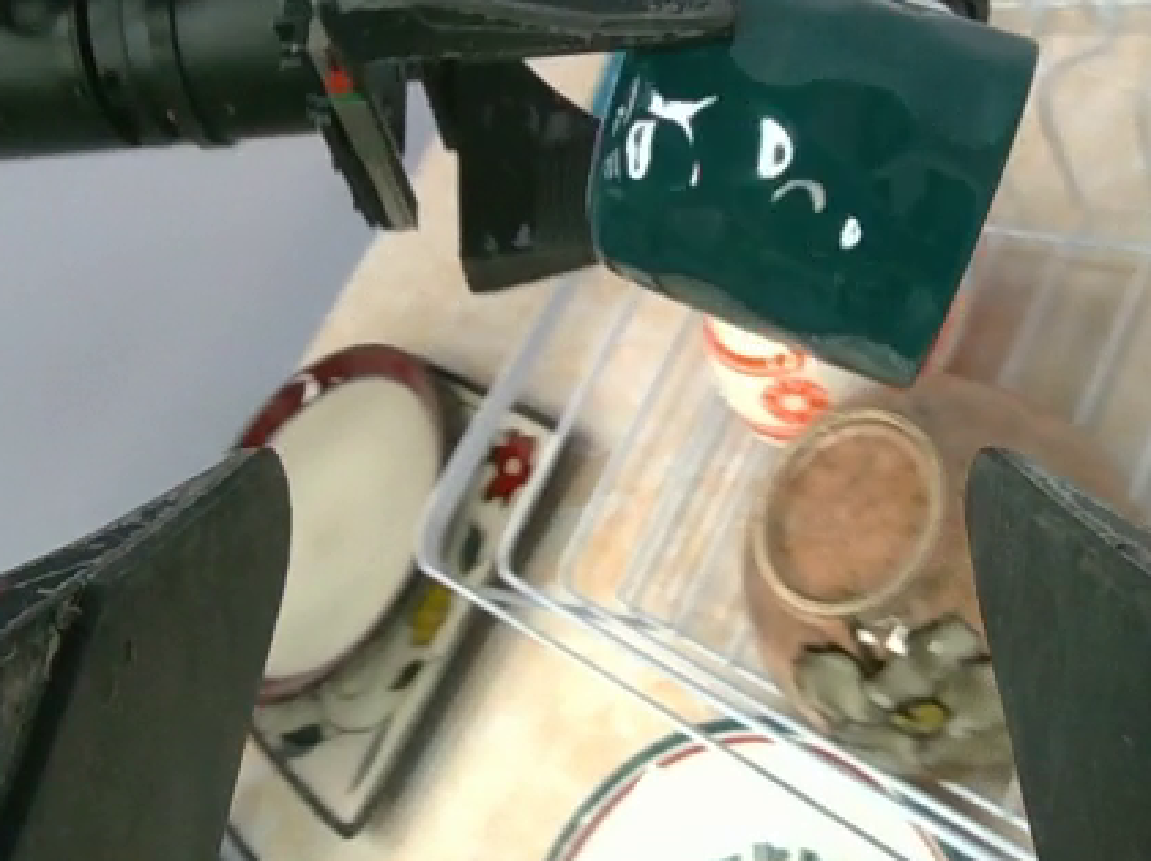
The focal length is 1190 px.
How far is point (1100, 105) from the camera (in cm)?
48.7
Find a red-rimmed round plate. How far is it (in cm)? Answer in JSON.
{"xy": [348, 422], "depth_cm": 68.6}
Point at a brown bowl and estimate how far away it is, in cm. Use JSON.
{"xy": [865, 602], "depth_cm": 33.4}
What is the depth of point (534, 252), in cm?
33.3
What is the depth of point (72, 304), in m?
0.77
